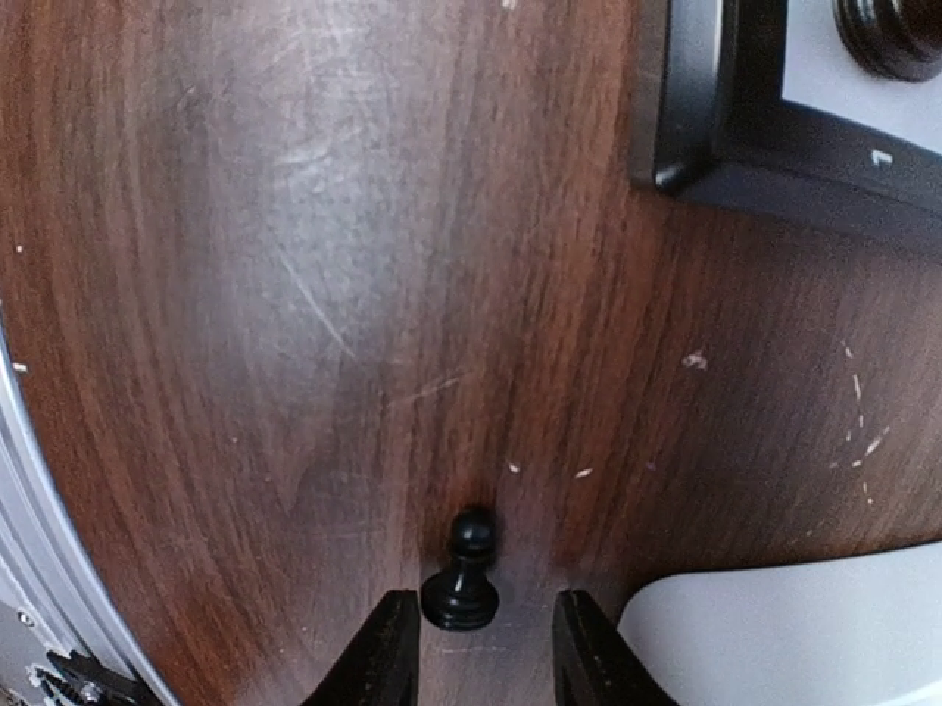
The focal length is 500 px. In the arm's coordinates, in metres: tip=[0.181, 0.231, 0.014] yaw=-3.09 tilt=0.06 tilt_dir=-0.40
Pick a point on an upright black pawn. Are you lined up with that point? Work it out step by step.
Upright black pawn: at (465, 571)
Where the gripper would land: (487, 611)
Offset right in the picture ≈ -0.004 m
Offset up in the picture ≈ 0.008 m
Picture right, in the arm's axes = (cos(yaw), sin(yaw)) = (cos(-3.09), sin(-3.09)) = (-0.999, -0.052)
Picture up, in the arm's axes = (-sin(yaw), cos(yaw)) = (0.052, -0.999)
Move = offset right × picture right + offset up × picture up = -0.004 × (-0.999, -0.052) + 0.008 × (0.052, -0.999) = (0.004, -0.008) m
Target = tip + move = (0.181, 0.231) + (0.004, -0.008) = (0.185, 0.223) m
Length of the move = √(0.004² + (-0.008)²) = 0.009 m
Lined up (within 0.02 m)? 0.009 < 0.02, so yes
